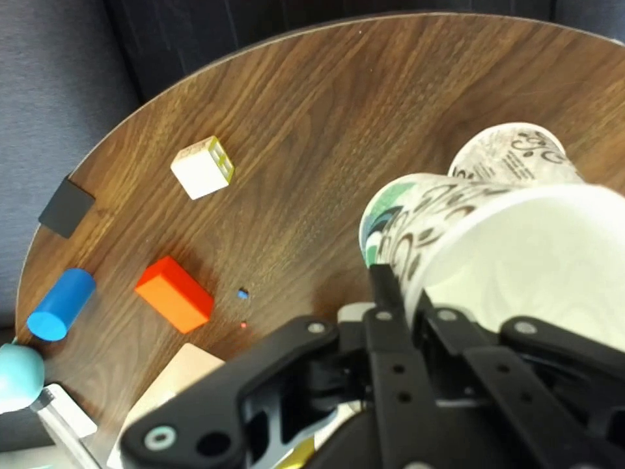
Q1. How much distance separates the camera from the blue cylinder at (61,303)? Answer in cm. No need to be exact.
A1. about 38 cm

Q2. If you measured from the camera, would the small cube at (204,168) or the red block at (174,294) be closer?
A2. the small cube

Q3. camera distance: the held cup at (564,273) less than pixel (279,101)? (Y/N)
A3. Y

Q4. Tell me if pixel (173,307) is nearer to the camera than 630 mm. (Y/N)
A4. Y

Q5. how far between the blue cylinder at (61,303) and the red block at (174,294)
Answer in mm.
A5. about 87 mm

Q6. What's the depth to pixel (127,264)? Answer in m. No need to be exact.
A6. about 0.41 m

